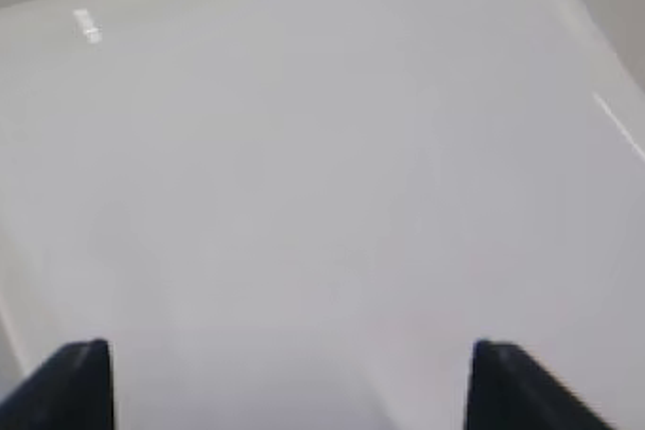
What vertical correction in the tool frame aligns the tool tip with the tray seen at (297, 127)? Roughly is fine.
Move 3 centimetres down.

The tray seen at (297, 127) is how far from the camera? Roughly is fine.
Depth: 30 centimetres.

